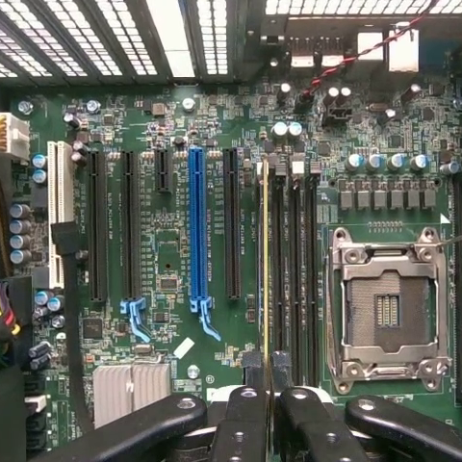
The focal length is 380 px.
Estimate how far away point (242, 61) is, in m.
0.214
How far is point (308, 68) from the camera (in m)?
0.225
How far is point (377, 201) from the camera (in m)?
0.232
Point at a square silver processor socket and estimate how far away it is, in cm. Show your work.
Location: (386, 309)
Opposite edges: (386, 243), (389, 379)
Size in pixels = √((389 − 386)² + (379 − 243)²) = 136 px
Real size ≈ 8.4 cm
Depth = focal length × real size / size in pixels = 380 × 8.4 / 136 = 23.5 cm
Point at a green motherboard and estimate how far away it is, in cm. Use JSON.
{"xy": [174, 241], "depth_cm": 23.6}
